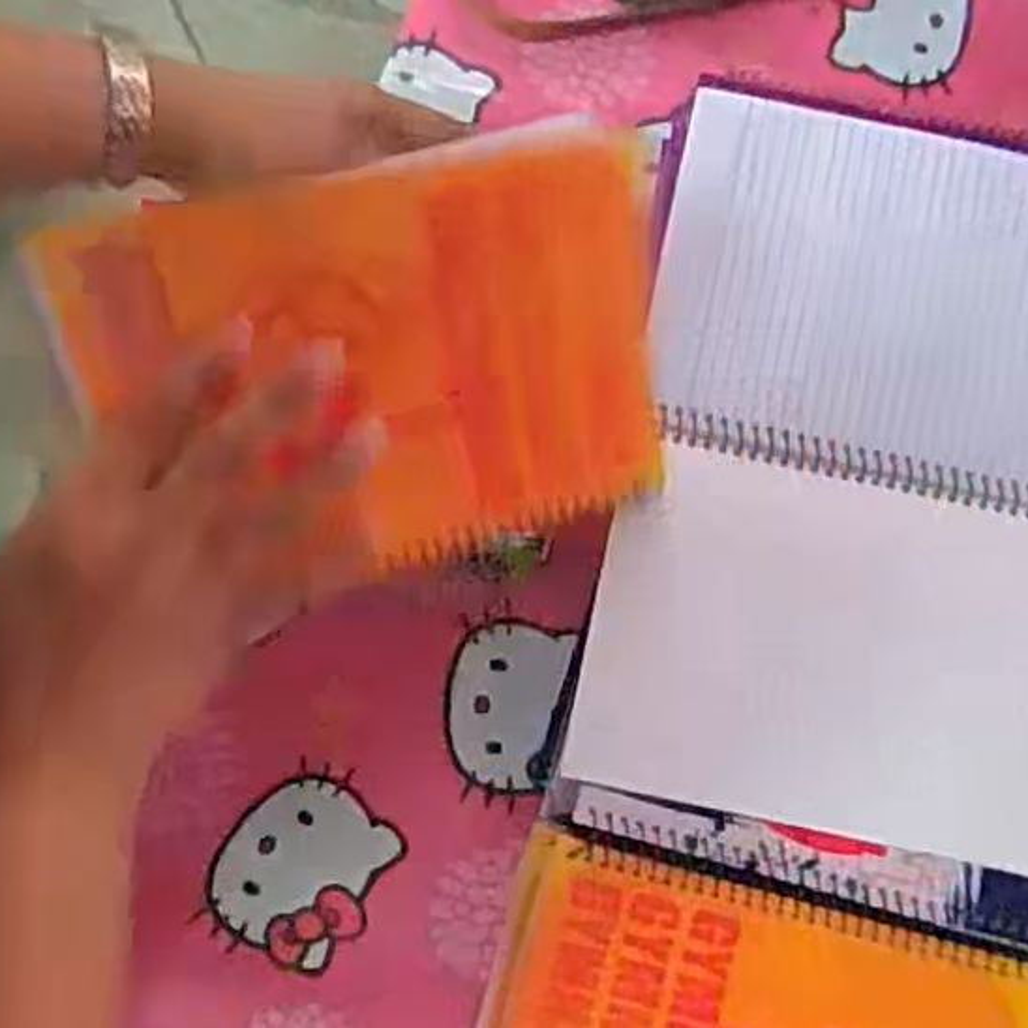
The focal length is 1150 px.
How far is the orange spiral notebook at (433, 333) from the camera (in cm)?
41.0
